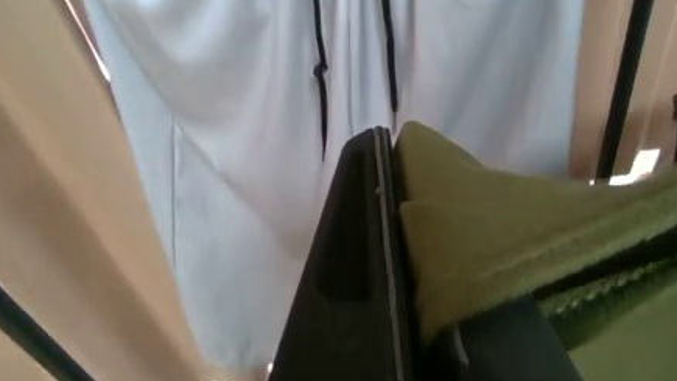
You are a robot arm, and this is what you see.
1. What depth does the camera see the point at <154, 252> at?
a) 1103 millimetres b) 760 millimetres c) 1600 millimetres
b
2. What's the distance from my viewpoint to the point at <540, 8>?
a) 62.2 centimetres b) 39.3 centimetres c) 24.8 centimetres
c
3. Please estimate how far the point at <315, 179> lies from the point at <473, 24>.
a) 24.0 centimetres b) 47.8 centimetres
a
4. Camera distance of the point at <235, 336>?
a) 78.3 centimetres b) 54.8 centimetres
a
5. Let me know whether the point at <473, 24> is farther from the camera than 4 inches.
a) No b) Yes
b
